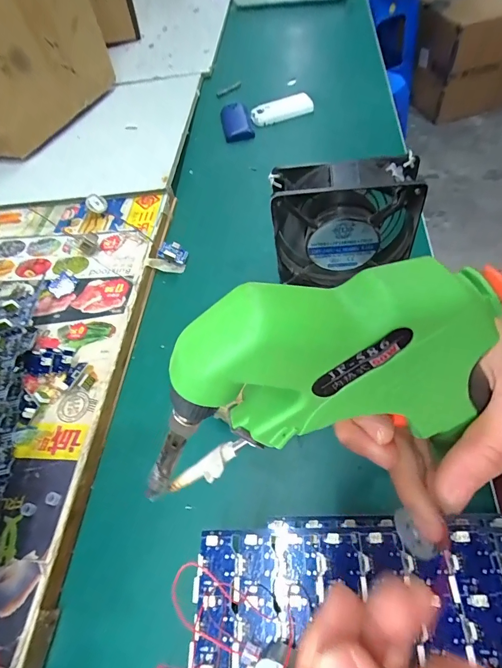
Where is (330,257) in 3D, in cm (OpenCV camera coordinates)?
(7.4, -7.0, 34.8)

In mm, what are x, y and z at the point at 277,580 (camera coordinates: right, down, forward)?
(15, 142, 218)

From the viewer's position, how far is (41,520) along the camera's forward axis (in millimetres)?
277

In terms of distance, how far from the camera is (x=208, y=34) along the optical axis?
2.433 feet

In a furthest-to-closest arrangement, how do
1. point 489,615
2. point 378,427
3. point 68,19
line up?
point 68,19 > point 489,615 > point 378,427

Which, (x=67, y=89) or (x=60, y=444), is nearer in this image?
(x=60, y=444)

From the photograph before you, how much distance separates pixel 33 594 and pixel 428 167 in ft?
6.156

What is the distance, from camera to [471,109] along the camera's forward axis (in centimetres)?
205.2

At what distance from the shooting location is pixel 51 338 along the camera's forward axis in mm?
371

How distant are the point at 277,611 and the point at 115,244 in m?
0.381

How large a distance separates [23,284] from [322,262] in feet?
1.076

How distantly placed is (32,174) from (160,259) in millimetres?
345

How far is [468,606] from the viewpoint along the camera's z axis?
201 mm

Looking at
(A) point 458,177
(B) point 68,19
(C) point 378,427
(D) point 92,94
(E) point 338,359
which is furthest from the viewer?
(A) point 458,177

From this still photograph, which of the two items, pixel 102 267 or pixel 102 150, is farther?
pixel 102 150

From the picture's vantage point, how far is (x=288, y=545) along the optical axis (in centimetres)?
22.6

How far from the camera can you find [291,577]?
217mm

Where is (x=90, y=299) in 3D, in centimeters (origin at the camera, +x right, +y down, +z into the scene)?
(-16.7, -3.6, 39.2)

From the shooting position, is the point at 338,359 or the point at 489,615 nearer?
the point at 338,359

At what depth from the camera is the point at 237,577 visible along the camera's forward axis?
0.725 feet

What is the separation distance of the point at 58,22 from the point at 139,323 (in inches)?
19.63

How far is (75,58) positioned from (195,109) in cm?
19.6

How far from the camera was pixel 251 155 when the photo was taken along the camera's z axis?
1.792ft
